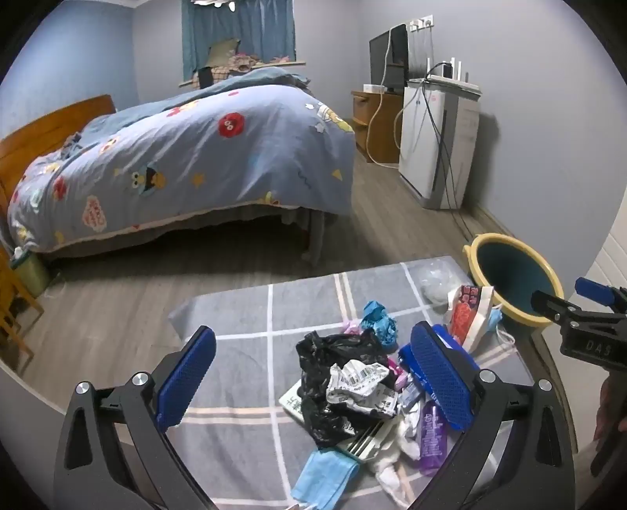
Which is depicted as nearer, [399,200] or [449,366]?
[449,366]

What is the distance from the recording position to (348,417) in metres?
0.192

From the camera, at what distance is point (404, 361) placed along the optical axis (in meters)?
0.273

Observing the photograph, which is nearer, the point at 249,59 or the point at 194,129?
the point at 194,129

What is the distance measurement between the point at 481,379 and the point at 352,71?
3.415 m

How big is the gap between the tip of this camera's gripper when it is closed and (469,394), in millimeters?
90

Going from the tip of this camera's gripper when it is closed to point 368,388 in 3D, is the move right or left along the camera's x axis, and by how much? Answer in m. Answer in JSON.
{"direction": "right", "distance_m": 0.051}

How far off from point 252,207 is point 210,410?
59.2 centimetres

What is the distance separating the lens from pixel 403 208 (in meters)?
1.070

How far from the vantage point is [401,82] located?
1.120 metres

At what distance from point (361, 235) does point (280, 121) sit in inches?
20.47

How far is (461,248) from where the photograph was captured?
0.838 meters

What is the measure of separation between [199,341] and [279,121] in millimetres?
640

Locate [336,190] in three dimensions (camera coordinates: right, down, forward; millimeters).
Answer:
(64, -197, 667)

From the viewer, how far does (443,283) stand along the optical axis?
393 mm

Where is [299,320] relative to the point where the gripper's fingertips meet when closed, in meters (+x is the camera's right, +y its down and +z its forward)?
(-0.022, 0.061, 0.234)

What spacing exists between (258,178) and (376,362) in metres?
0.552

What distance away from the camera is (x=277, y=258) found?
82.8 cm

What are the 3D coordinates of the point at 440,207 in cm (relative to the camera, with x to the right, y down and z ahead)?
(62.7, -25.6, 105.6)

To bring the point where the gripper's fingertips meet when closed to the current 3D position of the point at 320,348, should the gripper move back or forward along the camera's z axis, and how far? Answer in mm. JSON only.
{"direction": "forward", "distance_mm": 130}

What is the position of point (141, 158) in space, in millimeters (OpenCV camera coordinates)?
(-559, -325, 581)

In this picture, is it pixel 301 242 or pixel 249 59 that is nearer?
pixel 301 242

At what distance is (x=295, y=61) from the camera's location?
2.300 m

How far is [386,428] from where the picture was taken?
193 millimetres

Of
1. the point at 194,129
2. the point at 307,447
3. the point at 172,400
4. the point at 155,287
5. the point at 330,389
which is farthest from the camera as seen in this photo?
the point at 155,287

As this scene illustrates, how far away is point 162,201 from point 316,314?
639 mm

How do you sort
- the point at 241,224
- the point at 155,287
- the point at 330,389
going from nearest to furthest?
the point at 330,389 → the point at 155,287 → the point at 241,224
